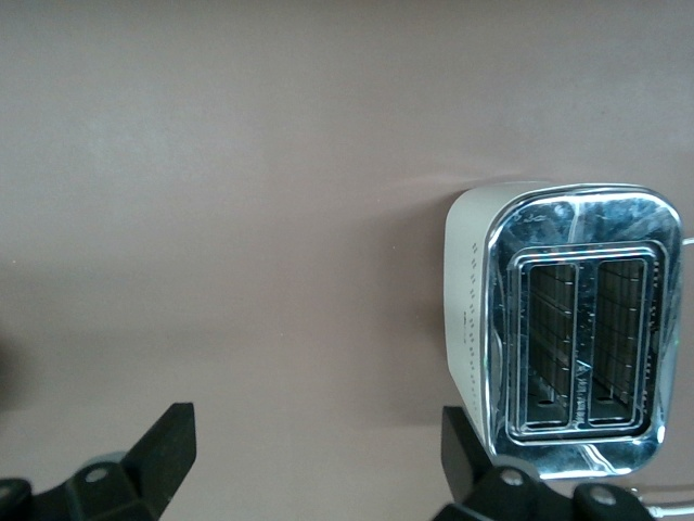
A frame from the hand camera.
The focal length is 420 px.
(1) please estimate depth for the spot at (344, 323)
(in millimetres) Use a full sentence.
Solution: In camera coordinates, the spot at (344, 323) has a depth of 519 millimetres.
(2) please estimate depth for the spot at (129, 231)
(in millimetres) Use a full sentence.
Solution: In camera coordinates, the spot at (129, 231) has a depth of 501 millimetres.
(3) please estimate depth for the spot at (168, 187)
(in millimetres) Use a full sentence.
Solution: In camera coordinates, the spot at (168, 187) has a depth of 490 millimetres.
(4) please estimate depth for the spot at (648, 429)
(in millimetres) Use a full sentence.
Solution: In camera coordinates, the spot at (648, 429) has a depth of 345 millimetres.
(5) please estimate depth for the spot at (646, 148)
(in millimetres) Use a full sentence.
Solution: In camera coordinates, the spot at (646, 148) has a depth of 474 millimetres.
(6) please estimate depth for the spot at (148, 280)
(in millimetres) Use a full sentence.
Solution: In camera coordinates, the spot at (148, 280) has a depth of 513 millimetres.
